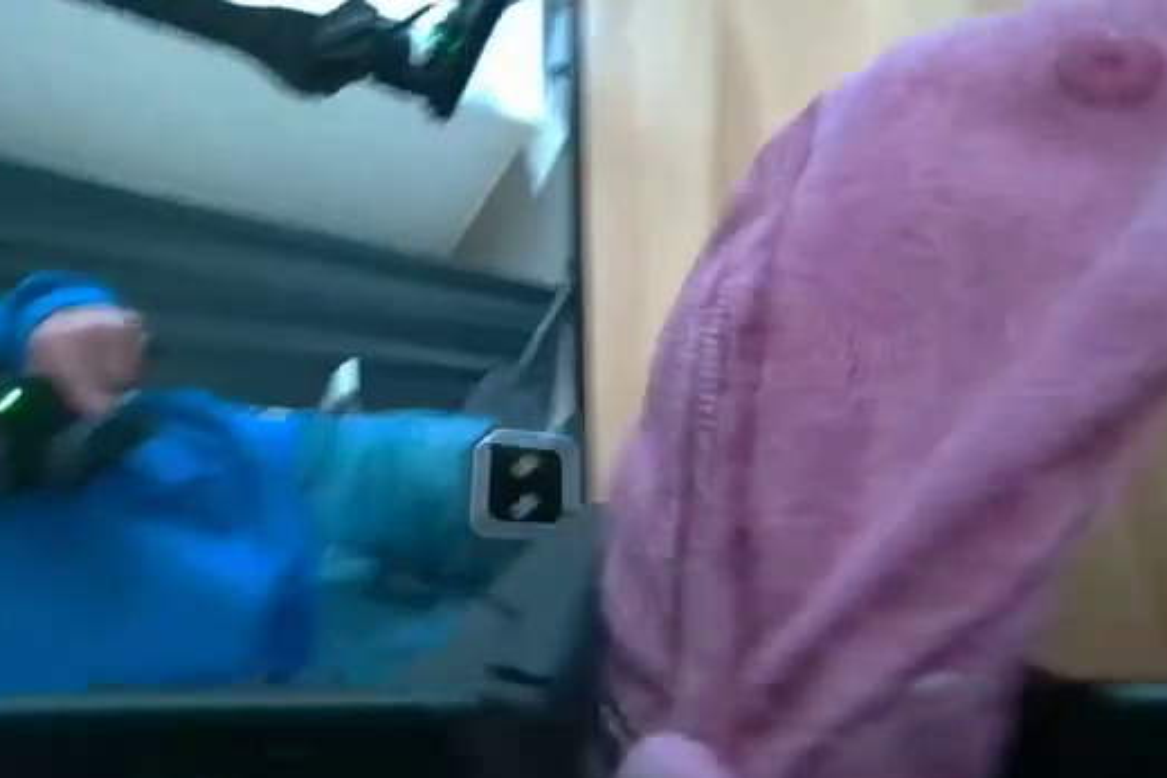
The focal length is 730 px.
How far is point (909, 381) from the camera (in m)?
0.08
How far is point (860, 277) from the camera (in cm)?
8.3
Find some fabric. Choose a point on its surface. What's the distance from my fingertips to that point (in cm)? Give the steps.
Where the fingertips would meet: at (676, 533), depth: about 10.9 cm
Fabric: at (1019, 214), depth: about 8.0 cm
Forward = object depth - fingertip depth = 8.0 - 10.9 = -2.9 cm
Right of the fingertips: about 3.5 cm
Down from the fingertips: about -4.0 cm
Straight-line distance = sqrt(forward^2 + right^2 + down^2) = sqrt((-2.9)^2 + 3.5^2 + (-4.0)^2) = 6.1 cm
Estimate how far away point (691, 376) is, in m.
0.09
